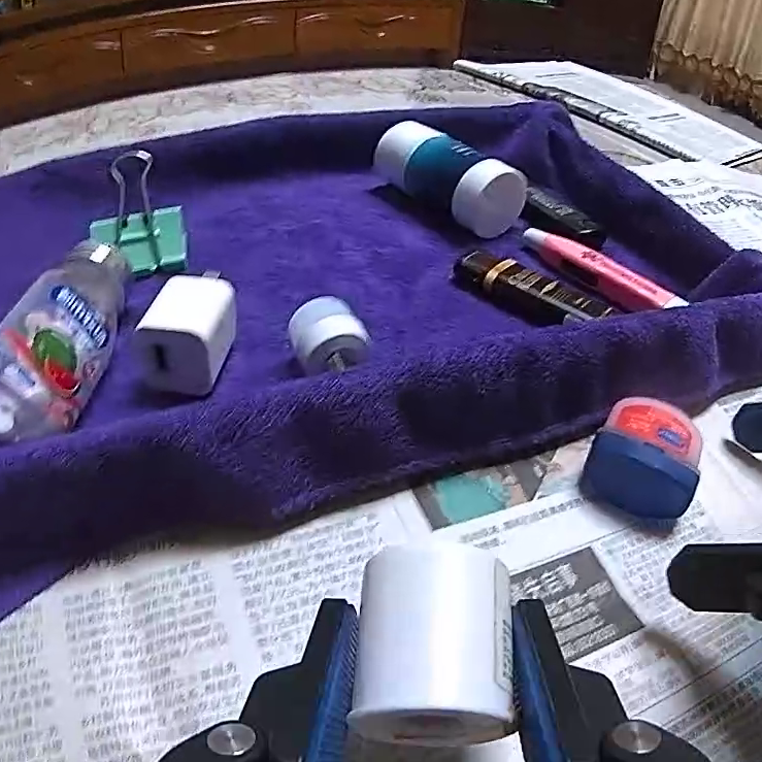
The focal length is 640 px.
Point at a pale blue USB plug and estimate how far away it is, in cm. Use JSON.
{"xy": [329, 331], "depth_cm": 19.3}
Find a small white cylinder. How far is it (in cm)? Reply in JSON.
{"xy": [435, 648], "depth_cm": 9.9}
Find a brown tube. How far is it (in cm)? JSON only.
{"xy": [533, 287], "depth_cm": 24.4}
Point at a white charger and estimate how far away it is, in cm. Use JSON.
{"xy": [187, 335], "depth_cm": 18.2}
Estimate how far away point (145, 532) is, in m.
0.160
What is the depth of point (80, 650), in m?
0.140
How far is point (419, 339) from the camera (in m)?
0.230
